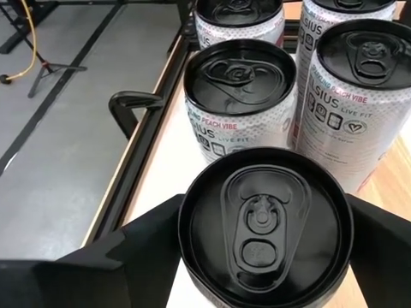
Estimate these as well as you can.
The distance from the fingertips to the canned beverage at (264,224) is 1.0in.
